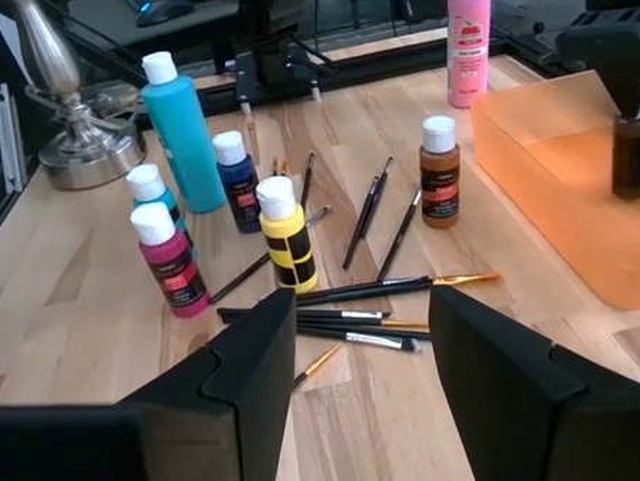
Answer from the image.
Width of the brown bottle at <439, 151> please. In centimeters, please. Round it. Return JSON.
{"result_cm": 3}
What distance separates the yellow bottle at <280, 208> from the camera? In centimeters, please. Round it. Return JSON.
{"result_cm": 34}
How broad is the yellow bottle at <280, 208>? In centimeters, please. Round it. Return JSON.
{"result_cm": 3}
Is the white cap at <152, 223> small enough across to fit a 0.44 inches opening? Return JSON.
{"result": false}
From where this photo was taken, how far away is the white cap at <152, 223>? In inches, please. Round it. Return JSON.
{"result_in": 13}
